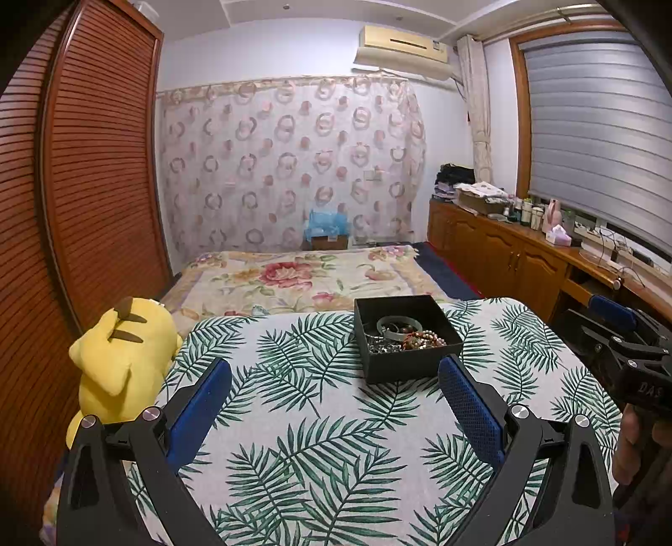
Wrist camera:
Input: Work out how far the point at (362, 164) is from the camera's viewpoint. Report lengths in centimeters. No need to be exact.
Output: The point at (362, 164) sits about 203 cm away.
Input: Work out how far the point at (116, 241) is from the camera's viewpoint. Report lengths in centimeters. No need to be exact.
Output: The point at (116, 241) sits about 73 cm away.
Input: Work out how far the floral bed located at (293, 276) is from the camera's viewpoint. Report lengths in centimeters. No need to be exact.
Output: The floral bed located at (293, 276) sits about 125 cm away.
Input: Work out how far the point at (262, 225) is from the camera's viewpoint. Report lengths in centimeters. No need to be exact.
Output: The point at (262, 225) sits about 211 cm away.
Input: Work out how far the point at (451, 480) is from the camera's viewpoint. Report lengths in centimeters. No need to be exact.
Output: The point at (451, 480) sits about 19 cm away.
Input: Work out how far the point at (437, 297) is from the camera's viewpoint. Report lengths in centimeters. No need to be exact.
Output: The point at (437, 297) sits about 106 cm away.
